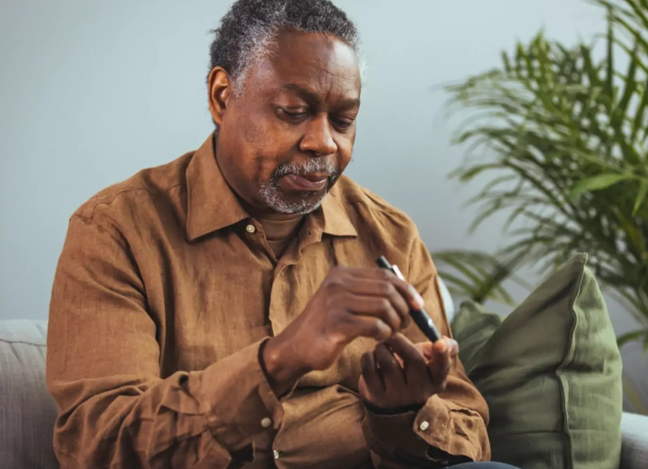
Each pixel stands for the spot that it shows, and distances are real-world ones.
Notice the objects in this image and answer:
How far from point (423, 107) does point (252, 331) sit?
125 centimetres

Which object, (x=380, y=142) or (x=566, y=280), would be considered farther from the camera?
(x=380, y=142)

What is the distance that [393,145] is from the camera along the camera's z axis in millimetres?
2375

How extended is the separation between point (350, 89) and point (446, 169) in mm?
1204

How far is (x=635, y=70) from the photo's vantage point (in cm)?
209

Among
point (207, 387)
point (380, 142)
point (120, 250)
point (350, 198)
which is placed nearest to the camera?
point (207, 387)

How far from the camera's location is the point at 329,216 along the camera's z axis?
1460 mm

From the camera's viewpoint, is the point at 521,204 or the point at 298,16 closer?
the point at 298,16

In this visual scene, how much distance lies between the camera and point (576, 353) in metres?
1.46

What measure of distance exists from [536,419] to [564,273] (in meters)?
0.25

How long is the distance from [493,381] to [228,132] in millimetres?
621

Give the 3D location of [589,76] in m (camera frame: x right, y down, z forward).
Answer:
(0.64, -0.38, 2.16)

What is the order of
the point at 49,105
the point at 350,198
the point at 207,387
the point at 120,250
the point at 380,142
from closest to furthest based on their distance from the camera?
the point at 207,387 < the point at 120,250 < the point at 350,198 < the point at 49,105 < the point at 380,142

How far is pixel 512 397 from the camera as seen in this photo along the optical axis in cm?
148

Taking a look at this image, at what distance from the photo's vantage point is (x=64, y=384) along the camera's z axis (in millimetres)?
1168

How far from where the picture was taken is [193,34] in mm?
2039

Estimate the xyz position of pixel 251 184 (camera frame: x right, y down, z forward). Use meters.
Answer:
(-0.11, -0.07, 1.34)

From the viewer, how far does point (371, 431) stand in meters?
1.23

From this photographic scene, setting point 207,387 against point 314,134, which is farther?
point 314,134

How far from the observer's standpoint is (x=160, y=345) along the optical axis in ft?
4.19

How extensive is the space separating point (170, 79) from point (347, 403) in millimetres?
980

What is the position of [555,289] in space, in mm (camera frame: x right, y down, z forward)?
(391, 93, 1496)

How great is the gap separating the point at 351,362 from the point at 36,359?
1.82 ft
